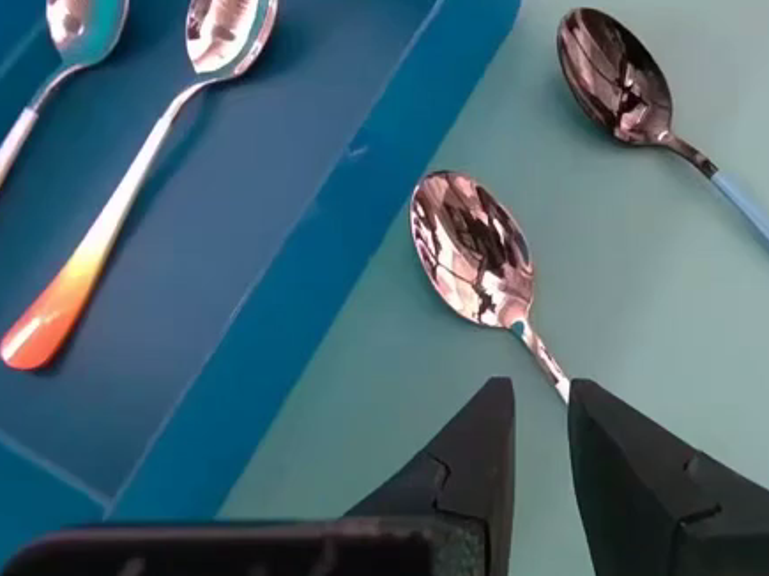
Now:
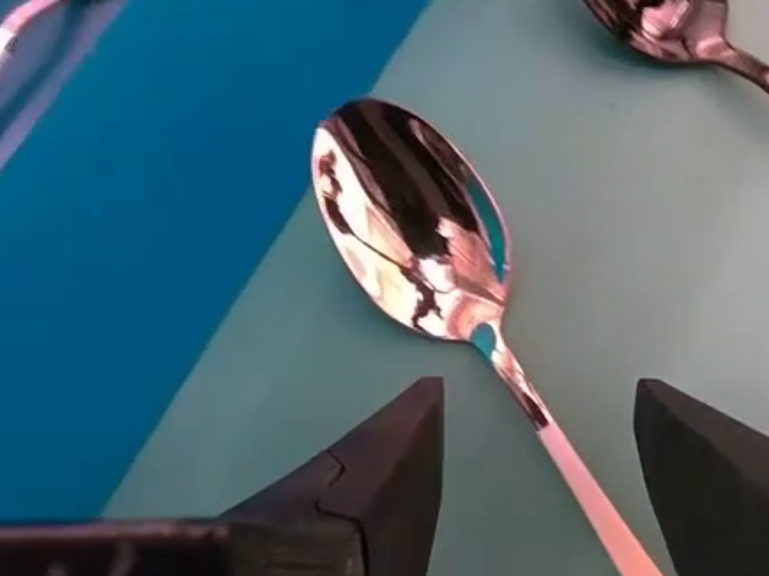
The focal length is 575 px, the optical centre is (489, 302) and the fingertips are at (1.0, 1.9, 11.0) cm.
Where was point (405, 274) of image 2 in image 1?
[473, 288]
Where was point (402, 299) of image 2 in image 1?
[471, 304]
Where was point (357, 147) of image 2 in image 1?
[442, 202]
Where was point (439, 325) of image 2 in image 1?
[493, 318]
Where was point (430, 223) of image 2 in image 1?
[487, 253]
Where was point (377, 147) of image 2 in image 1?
[454, 202]
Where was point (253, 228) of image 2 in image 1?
[364, 253]
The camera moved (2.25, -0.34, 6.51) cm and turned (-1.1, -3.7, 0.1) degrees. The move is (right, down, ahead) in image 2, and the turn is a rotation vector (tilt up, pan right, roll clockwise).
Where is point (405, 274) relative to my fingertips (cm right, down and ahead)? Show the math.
Match in image 1: (473, 288)
Lens distortion: small
Corrected for the turn = (473, 288) rotated by (1.1, 3.7, -0.1) degrees = (510, 277)
Disparity in x = 510 - 405 = 105 px
Pixels from centre = 510 - 489 = 21 px
Depth = (focal length × move right - pixels from centre × move ahead) / disparity = (575 × 2.25 - 21 × 6.51) / 105 = (1293.75 - 136.71) / 105 = 1157.04 / 105 = 11.0 cm
Right of the camera = (x - centre x) × depth / focal length = (405 - 489) × 11.0 / 575 = -1.6 cm
Down from the camera = (y - centre y) × depth / focal length = (274 - 302) × 11.0 / 575 = -0.5 cm
From the fingertips = (right, down, depth) - fingertips = (-1.6, -0.5, 11.0) - (1.0, 1.9, 11.0) = (-2.6, -2.4, 0.0) cm
Between the fingers? no
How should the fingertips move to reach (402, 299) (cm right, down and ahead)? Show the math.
Match in image 1: (471, 304)
Lens distortion: small
Corrected for the turn = (471, 304) rotated by (1.1, 3.7, -0.1) degrees = (508, 293)
Disparity in x = 508 - 402 = 106 px
Pixels from centre = 508 - 489 = 19 px
Depth = (focal length × move right - pixels from centre × move ahead) / disparity = (575 × 2.25 - 19 × 6.51) / 106 = (1293.75 - 123.69) / 106 = 1170.06 / 106 = 11.0 cm
Right of the camera = (x - centre x) × depth / focal length = (402 - 489) × 11.0 / 575 = -1.7 cm
Down from the camera = (y - centre y) × depth / focal length = (299 - 302) × 11.0 / 575 = -0.1 cm
From the fingertips = (right, down, depth) - fingertips = (-1.7, -0.1, 11.0) - (1.0, 1.9, 11.0) = (-2.7, -2.0, 0.0) cm
Between the fingers? no
